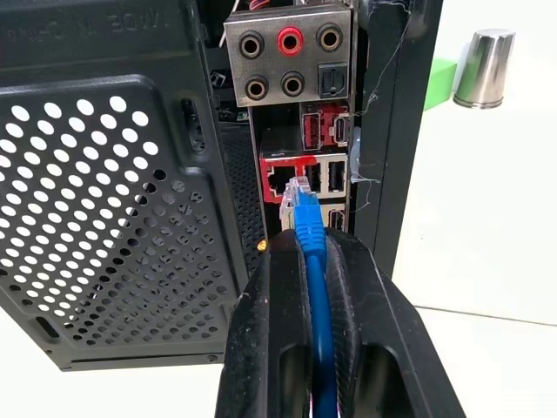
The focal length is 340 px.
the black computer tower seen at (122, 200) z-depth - 13 cm
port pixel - (279, 182)
